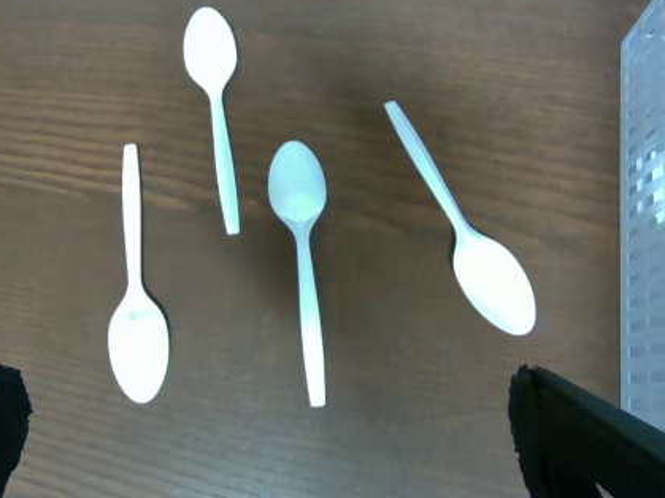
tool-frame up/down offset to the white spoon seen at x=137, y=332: Down by 5 inches.
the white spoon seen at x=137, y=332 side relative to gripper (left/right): Left.
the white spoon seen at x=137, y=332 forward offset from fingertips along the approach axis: 7 inches.
